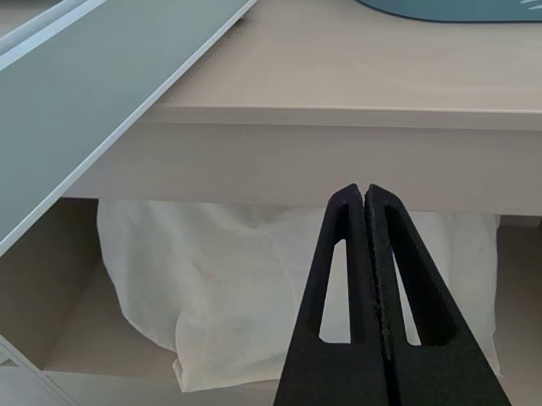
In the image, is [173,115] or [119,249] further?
[119,249]

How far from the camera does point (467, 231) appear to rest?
0.53 metres

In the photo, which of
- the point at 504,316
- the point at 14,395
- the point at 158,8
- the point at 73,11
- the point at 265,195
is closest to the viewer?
the point at 73,11

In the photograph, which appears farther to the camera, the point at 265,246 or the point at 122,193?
the point at 265,246

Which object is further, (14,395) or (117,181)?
(14,395)

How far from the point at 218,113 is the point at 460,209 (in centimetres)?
19.9

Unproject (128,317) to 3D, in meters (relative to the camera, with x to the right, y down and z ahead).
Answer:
(-0.206, 0.168, 0.711)

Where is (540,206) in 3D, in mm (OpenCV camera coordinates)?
(209, 3, 344)

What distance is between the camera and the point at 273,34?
1.252 ft

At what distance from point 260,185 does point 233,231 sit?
0.701 ft

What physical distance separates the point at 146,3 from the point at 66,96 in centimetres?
8.1

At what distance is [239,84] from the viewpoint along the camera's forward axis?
13.25 inches

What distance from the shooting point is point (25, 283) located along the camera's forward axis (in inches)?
28.45

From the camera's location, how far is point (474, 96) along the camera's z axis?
11.81 inches

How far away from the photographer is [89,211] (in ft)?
2.87

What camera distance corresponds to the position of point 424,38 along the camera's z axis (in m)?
0.36

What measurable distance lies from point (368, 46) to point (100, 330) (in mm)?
648

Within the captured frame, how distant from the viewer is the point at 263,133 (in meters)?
0.33

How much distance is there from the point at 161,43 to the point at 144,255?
381mm

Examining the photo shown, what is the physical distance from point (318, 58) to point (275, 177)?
9.3cm

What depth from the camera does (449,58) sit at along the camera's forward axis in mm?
334

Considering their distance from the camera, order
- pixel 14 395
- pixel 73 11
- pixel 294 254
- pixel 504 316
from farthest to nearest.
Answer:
pixel 14 395 > pixel 504 316 > pixel 294 254 > pixel 73 11

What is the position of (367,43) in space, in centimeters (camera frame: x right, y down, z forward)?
(7.4, -12.2, 36.0)
